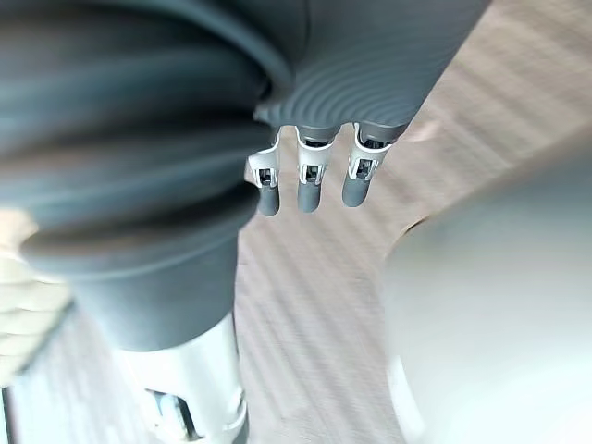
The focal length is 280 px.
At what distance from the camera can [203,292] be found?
5.7 cm

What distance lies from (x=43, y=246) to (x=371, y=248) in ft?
2.12

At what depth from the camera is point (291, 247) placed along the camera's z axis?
0.76 meters

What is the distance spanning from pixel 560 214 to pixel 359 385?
2.154ft

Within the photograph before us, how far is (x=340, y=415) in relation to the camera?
0.64 meters

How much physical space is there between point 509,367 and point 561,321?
0.070 feet

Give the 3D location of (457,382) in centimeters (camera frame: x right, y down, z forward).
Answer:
(5.8, 5.1, 9.6)

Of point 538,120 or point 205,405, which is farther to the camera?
point 538,120

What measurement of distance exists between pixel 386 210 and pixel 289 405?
54.4 centimetres

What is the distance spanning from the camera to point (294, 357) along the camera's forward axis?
0.72 meters

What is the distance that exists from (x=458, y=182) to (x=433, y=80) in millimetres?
584

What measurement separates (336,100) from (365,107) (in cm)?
1.0

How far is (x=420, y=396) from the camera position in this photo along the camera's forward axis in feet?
0.24

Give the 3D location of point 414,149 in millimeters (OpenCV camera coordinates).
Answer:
(278, -188, 619)

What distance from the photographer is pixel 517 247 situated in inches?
2.83

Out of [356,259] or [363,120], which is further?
[356,259]

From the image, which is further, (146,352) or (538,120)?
(538,120)

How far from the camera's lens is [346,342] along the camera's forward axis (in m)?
0.65

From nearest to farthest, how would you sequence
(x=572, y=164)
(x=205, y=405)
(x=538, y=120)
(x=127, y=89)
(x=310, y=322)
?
1. (x=127, y=89)
2. (x=205, y=405)
3. (x=572, y=164)
4. (x=538, y=120)
5. (x=310, y=322)

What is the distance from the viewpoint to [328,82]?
0.06 meters

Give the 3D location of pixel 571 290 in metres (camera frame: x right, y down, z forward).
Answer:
(0.088, 0.018, 0.087)

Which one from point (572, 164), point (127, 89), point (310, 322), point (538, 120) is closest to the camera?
point (127, 89)

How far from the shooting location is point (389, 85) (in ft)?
0.21
